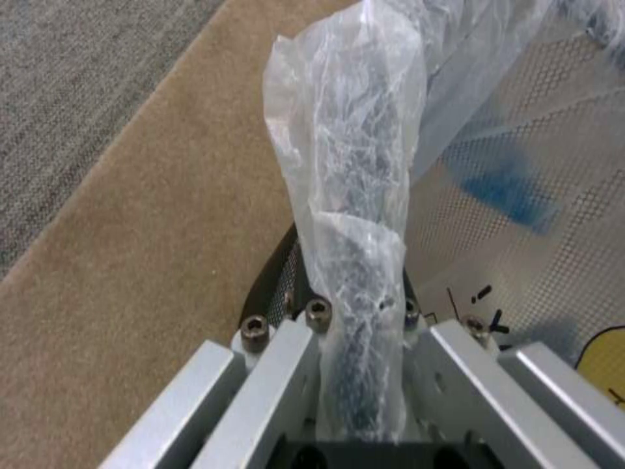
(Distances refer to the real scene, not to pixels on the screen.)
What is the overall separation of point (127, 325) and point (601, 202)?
381 millimetres

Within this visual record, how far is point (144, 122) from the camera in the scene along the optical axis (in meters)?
0.387

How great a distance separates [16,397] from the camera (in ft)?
0.901

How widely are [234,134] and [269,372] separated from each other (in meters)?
0.382

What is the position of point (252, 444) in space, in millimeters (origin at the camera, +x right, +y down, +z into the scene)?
(-11, 29, 59)

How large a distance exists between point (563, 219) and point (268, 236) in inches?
11.29

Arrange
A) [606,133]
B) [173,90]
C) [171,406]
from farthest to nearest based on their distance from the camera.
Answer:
[173,90], [606,133], [171,406]

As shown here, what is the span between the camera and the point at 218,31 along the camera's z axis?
18.36 inches

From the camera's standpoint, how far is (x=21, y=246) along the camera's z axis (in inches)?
12.35

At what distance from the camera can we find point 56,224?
1.064 ft

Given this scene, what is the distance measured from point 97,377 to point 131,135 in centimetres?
20.8

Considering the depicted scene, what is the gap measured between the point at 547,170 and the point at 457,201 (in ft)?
0.191

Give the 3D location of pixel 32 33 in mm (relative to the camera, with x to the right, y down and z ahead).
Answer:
(-346, -190, 386)

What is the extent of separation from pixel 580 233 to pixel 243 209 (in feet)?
1.048

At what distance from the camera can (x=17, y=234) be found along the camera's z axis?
31.6cm

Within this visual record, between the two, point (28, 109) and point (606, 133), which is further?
point (28, 109)

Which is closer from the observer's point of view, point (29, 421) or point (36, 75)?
point (29, 421)

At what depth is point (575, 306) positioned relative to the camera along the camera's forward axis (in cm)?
19.6

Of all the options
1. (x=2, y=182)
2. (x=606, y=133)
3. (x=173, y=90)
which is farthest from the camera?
(x=173, y=90)

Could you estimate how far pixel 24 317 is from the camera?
0.962 feet

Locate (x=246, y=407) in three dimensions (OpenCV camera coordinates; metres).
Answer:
(-0.014, 0.026, 0.066)

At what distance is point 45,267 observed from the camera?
1.018ft

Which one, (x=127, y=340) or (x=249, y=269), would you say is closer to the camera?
(x=127, y=340)
